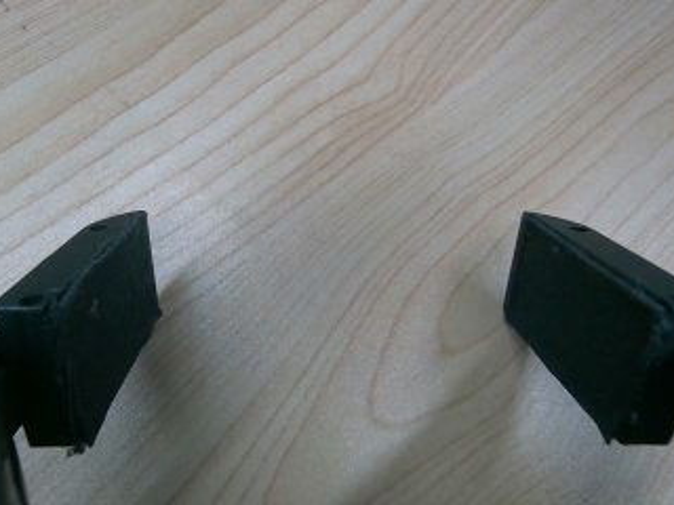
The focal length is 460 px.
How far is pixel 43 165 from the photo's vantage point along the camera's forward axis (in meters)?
0.112

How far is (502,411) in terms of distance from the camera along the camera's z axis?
0.098 metres

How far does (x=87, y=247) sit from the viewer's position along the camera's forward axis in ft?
0.242

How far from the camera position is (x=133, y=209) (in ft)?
0.360

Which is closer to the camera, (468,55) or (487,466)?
(487,466)

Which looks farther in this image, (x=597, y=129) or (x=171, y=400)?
(x=597, y=129)

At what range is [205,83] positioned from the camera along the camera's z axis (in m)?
0.127

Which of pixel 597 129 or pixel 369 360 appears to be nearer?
pixel 369 360

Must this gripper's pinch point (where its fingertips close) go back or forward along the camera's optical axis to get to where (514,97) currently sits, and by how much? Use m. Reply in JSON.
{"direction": "forward", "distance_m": 0.022}

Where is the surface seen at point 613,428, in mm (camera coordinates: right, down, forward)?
(39, 25, 68)

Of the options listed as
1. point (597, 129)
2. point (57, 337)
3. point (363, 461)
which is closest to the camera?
point (57, 337)

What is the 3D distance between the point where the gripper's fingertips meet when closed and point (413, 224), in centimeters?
2.0

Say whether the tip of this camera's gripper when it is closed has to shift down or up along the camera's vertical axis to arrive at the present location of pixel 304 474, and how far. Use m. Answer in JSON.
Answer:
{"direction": "down", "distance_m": 0.042}

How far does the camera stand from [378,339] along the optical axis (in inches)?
4.02

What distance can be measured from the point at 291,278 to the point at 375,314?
0.069ft

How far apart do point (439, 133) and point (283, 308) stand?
2.53 inches

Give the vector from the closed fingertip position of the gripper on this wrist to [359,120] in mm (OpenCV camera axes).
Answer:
(5, -38, 14)

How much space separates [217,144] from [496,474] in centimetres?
10.0

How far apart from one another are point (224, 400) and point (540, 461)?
0.065 metres

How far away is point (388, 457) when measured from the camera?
0.092m

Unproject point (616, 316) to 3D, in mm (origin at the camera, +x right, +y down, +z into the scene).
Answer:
(39, 9, 67)

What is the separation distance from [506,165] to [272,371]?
0.081 meters

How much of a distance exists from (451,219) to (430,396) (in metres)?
0.043

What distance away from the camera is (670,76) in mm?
142

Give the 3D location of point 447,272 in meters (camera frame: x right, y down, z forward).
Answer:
(0.026, 0.005, 0.110)

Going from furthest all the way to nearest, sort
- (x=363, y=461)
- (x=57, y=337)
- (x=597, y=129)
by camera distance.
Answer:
(x=597, y=129) → (x=363, y=461) → (x=57, y=337)

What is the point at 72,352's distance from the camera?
0.204ft
